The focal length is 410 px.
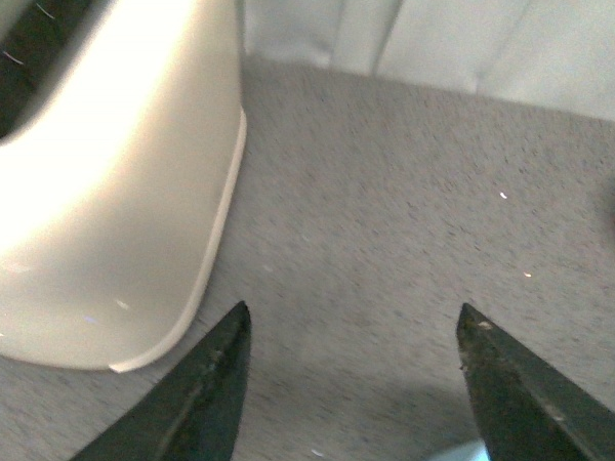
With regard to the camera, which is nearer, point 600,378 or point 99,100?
point 99,100

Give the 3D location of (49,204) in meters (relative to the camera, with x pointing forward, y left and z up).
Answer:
(0.109, 0.068, 0.007)

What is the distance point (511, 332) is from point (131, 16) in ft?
0.943

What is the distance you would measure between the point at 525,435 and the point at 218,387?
57 millimetres

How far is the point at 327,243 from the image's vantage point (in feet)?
0.965

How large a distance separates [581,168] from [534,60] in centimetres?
10.7

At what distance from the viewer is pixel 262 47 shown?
0.372m

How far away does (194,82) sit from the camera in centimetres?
15.8

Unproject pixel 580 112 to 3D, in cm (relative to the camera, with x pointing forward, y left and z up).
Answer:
(38.5, -25.9, 11.2)

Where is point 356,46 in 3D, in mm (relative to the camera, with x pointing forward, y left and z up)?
(366, -43, 163)

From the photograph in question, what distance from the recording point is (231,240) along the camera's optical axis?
284 millimetres

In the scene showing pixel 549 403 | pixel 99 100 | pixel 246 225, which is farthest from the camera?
pixel 246 225

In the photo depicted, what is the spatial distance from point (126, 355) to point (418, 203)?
231 mm

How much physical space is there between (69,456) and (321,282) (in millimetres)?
173

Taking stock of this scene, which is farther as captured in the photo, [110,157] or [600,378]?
[600,378]

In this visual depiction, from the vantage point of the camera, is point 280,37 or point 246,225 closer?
point 246,225

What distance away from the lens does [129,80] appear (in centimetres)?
12.3

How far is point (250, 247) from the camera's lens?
11.17 inches

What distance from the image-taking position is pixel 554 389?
70 millimetres

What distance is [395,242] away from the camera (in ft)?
0.996

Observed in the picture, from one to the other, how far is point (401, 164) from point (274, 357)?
188mm

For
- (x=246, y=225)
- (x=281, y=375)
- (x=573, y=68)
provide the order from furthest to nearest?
(x=573, y=68) > (x=246, y=225) > (x=281, y=375)

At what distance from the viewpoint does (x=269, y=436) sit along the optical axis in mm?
230
